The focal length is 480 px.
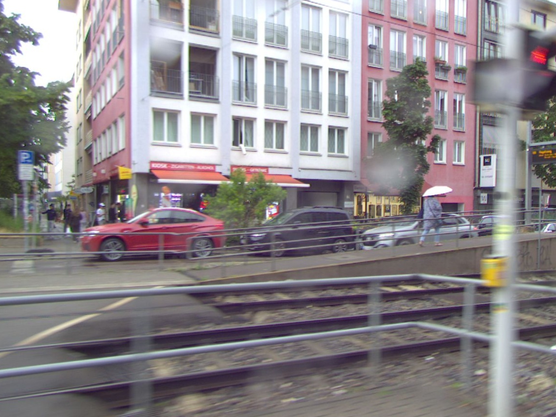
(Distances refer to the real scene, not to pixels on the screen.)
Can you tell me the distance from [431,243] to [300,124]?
1261 cm

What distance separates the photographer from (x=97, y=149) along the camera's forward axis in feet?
102

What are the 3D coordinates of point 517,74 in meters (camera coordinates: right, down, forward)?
(1.57, -0.84, 3.09)

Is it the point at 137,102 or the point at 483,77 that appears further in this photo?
the point at 137,102

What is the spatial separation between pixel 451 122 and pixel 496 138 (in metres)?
29.0

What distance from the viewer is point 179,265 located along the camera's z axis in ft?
38.6

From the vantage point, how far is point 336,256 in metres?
12.1

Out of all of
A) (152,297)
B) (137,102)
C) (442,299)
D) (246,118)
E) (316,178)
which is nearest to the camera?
(152,297)

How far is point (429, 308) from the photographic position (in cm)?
778

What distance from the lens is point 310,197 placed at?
2775 centimetres

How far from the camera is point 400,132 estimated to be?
943 inches

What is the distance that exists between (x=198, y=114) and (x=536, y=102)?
20637 millimetres

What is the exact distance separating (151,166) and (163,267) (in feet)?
33.3

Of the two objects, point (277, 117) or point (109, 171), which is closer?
point (277, 117)

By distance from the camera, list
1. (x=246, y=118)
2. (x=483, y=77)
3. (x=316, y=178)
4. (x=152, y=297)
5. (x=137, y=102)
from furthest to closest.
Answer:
1. (x=316, y=178)
2. (x=246, y=118)
3. (x=137, y=102)
4. (x=152, y=297)
5. (x=483, y=77)

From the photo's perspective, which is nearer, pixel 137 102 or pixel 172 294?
pixel 172 294

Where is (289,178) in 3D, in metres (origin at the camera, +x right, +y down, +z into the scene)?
(0.57, -1.36, 22.55)

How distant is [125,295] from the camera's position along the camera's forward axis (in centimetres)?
804

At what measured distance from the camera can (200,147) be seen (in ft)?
72.7

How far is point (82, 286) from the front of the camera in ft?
29.3

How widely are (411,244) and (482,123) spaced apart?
11.7m

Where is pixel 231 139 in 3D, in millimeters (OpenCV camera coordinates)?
(-2259, -3255, 23458)

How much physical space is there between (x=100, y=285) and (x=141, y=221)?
6225mm
